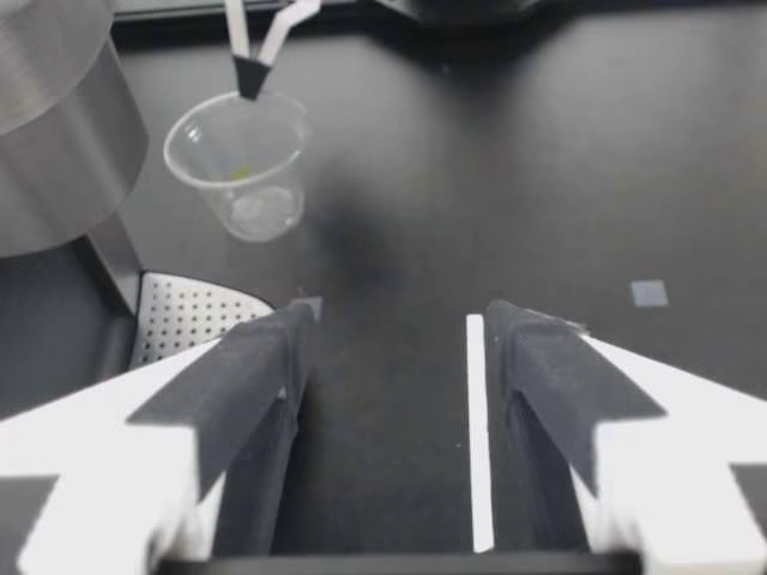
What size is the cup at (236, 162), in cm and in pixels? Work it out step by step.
True size ≈ 9.6 cm
Opposite edges: (236, 92), (236, 236)
Size in the image = 236 − 92 = 144 px
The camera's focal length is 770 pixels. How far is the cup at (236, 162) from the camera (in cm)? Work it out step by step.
Depth = focal length × true size ÷ size in the image = 770 × 9.6 ÷ 144 = 51.3 cm
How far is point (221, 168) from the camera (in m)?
0.527
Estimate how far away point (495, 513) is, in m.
0.387
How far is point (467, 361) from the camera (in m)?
0.444
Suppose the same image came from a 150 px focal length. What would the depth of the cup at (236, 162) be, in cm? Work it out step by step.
Depth = focal length × true size ÷ size in the image = 150 × 9.6 ÷ 144 = 10.0 cm
